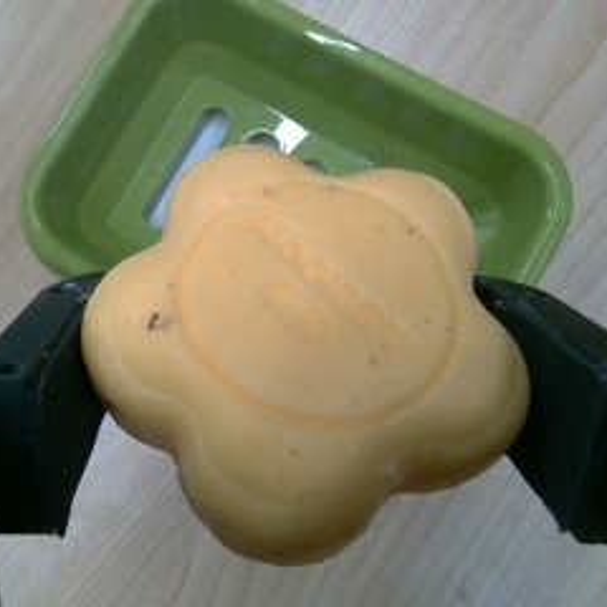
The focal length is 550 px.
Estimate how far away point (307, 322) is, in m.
0.069
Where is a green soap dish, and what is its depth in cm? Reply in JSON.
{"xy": [226, 72], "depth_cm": 16.3}
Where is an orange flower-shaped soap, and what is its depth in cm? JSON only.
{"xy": [302, 357], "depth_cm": 6.8}
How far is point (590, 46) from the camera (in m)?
0.173
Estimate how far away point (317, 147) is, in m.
0.162
